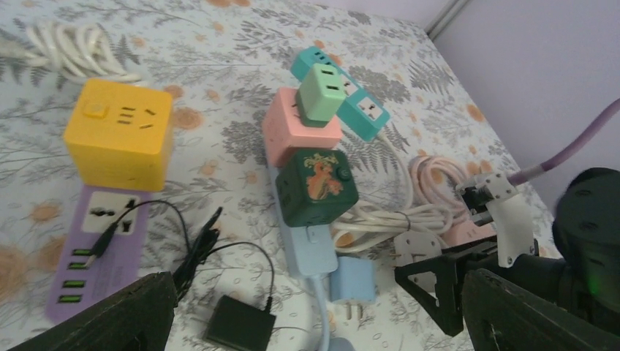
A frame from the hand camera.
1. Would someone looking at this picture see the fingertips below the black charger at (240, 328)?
no
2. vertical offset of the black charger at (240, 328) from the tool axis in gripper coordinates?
down: 14.3 cm
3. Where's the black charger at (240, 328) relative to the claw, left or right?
left
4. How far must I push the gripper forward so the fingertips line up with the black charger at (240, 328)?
10.1 cm
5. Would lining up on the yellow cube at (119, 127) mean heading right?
no
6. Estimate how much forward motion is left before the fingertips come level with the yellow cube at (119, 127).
13.7 cm
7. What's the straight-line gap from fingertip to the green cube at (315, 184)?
18.0 cm
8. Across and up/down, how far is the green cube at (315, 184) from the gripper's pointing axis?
left: 0.1 cm / down: 5.2 cm
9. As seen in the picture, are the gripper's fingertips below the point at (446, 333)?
no
